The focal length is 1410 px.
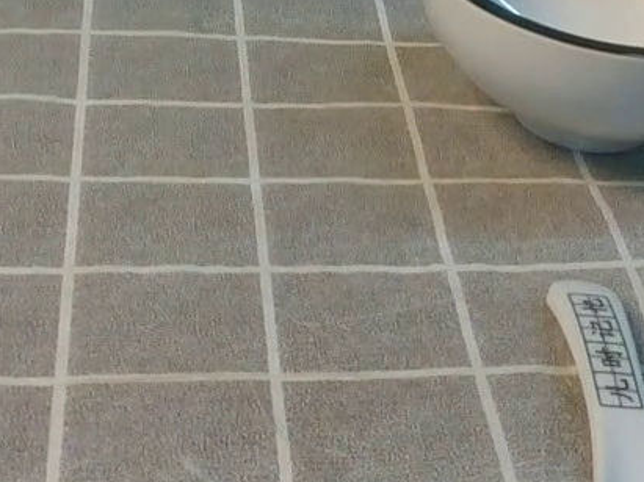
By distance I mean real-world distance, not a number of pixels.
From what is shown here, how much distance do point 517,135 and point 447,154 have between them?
0.026 m

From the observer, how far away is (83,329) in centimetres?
33.8

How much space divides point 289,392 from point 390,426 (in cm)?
2.5

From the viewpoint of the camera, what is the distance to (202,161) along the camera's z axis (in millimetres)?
397

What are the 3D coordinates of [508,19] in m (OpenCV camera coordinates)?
(0.049, -0.058, 0.366)

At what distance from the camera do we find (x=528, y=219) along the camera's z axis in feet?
1.265

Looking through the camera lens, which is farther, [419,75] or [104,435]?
[419,75]

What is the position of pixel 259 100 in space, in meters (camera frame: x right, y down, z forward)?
(-0.019, -0.042, 0.425)

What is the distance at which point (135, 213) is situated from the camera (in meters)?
0.376

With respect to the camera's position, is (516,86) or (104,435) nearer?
(104,435)

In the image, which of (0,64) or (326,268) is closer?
(326,268)

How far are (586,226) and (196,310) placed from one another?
11.2 cm

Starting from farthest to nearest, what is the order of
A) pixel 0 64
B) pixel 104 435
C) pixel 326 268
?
pixel 0 64 > pixel 326 268 > pixel 104 435

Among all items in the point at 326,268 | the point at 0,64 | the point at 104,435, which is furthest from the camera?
the point at 0,64

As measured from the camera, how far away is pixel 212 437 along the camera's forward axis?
0.312 m

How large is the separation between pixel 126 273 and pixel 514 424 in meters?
0.104

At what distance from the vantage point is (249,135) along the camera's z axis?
16.16 inches

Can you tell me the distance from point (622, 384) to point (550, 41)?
93mm

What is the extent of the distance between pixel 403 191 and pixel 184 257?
67 mm

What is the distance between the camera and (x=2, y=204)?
375 mm

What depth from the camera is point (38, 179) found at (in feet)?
1.262

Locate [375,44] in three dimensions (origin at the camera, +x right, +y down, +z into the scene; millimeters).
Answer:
(17, -64, 458)

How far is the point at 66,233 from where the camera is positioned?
36.7cm
